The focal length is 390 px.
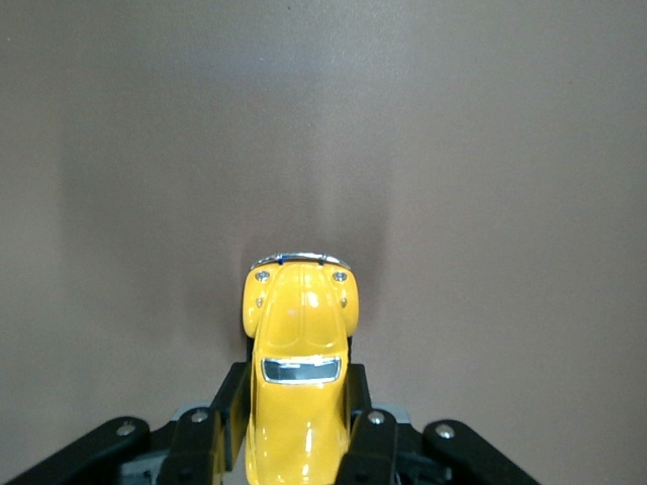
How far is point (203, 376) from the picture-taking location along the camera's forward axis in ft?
0.552

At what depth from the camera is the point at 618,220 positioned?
0.605 feet

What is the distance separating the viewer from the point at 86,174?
0.156 meters

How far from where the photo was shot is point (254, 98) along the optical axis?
6.35 inches

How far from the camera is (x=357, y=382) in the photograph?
14.0 cm

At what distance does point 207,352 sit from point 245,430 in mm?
38

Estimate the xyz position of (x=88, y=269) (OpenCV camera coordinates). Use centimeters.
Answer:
(-9.8, 1.0, 15.9)

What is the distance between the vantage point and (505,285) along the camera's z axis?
0.592 feet

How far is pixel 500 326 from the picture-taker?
0.597 feet

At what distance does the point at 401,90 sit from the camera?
0.551 ft

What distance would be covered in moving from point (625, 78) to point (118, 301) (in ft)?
0.809

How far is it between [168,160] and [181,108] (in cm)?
2.2

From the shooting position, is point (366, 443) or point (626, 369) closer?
point (366, 443)

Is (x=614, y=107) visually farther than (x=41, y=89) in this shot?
Yes

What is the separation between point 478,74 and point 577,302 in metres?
0.117

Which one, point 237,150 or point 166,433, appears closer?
point 166,433

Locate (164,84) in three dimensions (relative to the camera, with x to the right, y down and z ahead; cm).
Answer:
(-6.5, -6.5, 15.7)

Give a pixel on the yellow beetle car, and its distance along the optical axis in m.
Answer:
(298, 388), 0.142 m
